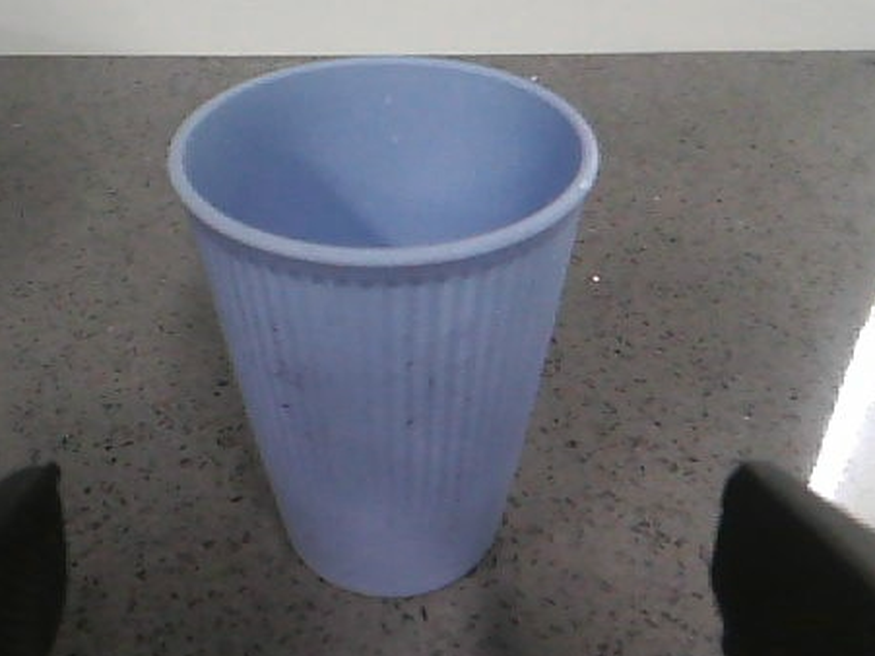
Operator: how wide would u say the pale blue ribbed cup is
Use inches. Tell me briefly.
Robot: It measures about 2.7 in.
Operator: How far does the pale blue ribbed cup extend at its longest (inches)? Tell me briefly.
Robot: close to 4.4 in
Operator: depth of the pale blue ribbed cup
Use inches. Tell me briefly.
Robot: Roughly 8.7 in.
